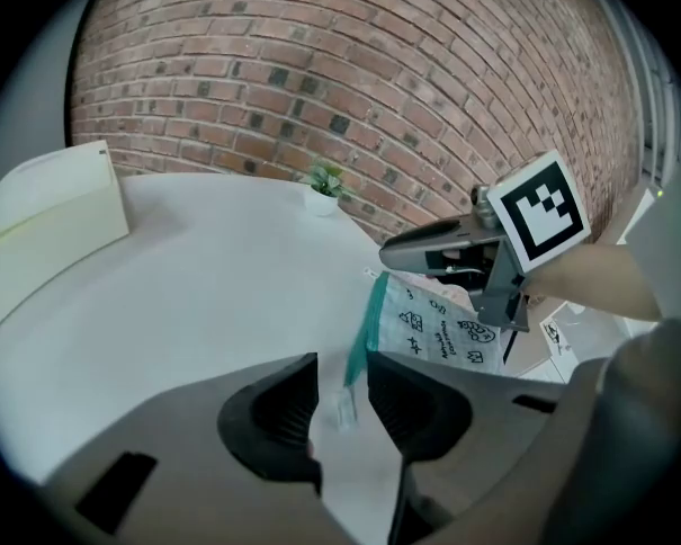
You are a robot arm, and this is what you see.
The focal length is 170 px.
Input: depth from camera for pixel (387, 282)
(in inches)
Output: roughly 7.7 in
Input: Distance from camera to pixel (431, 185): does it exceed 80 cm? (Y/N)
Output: N
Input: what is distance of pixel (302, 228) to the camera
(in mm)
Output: roughly 252 mm
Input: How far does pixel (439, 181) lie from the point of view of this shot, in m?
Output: roughly 0.419 m
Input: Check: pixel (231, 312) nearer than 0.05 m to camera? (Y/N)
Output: N
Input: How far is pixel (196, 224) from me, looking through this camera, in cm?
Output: roughly 16.4 cm
